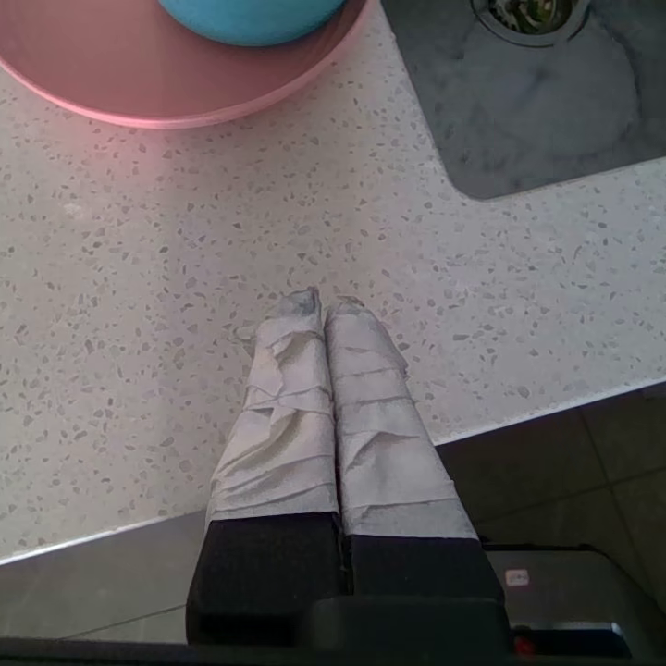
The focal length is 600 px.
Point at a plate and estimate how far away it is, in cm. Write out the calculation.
Location: (128, 78)
Edge pixels: (0, 65), (329, 65)
Span in the image = 329 - 0 = 329 px
Real span: about 14.7 cm
Distance from the camera = focal length * real span / span in the image = 600 * 14.7 / 329 = 26.8 cm
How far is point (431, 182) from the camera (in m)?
0.279
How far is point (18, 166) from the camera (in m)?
0.287
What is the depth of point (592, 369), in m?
0.256
